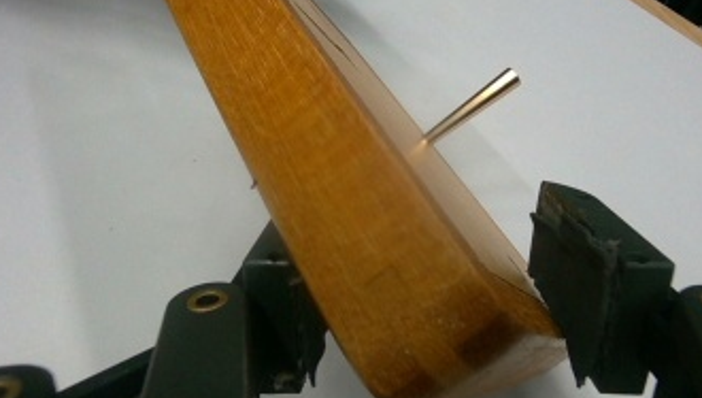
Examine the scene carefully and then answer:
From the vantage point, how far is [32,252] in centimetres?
15.6

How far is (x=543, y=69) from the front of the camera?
0.883 feet

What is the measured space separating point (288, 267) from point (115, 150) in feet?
0.467

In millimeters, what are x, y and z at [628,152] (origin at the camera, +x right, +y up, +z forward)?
(144, 24, 228)

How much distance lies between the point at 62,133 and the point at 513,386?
19.2 cm

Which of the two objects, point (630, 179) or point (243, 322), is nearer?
point (243, 322)

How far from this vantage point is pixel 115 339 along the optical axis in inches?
5.57

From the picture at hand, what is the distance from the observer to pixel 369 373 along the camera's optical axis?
61mm

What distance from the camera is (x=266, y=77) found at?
8.4 centimetres

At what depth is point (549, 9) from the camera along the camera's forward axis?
32.2 centimetres

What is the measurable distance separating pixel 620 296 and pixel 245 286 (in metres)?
0.059

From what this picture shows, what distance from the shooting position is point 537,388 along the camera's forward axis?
144 millimetres

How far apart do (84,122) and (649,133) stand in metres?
0.277

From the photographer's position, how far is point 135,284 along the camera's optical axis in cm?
15.3

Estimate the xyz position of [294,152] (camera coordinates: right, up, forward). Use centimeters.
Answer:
(-0.9, 0.8, 7.6)

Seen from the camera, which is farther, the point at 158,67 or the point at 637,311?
the point at 158,67

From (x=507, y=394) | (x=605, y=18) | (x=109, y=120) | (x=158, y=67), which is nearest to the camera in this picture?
(x=507, y=394)

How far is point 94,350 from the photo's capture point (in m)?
0.139

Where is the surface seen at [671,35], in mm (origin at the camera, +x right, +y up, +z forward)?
(240, 123, 326)

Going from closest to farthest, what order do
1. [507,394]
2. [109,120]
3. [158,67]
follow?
1. [507,394]
2. [109,120]
3. [158,67]

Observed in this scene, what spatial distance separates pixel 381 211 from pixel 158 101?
0.175 m

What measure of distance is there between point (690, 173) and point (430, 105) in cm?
13.9
